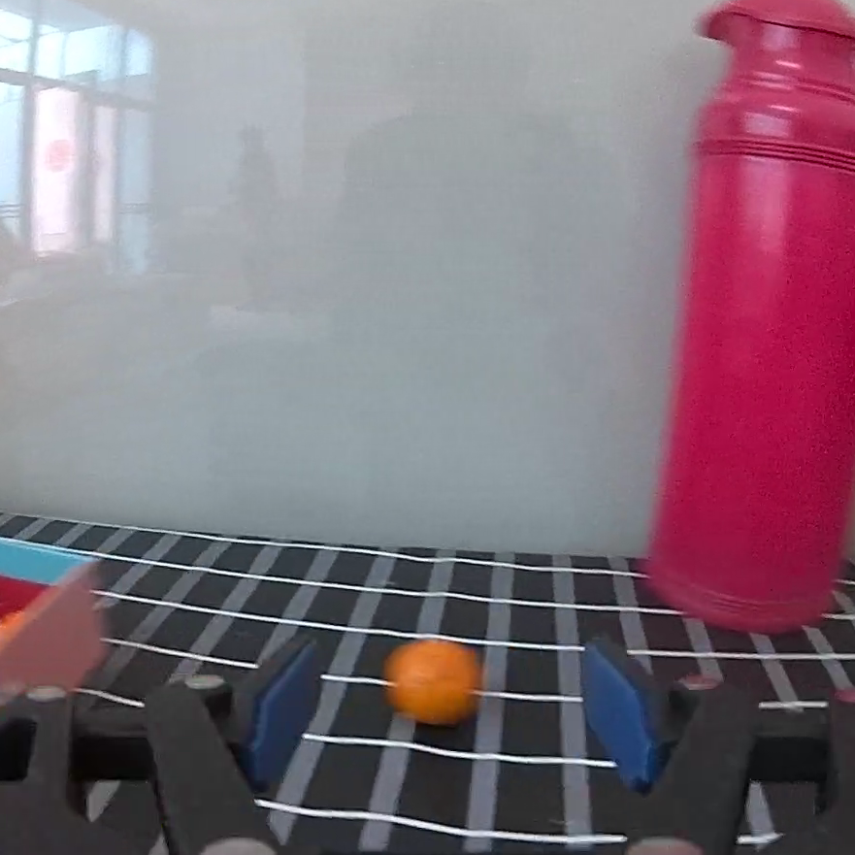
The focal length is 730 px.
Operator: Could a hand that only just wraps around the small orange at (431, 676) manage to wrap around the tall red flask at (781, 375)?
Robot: No
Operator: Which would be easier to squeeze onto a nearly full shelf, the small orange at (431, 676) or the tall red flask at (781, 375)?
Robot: The small orange
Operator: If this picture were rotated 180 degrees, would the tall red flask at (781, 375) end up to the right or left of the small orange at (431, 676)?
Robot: Left
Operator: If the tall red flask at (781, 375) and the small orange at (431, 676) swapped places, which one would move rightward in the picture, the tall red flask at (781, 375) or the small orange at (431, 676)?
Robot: The small orange
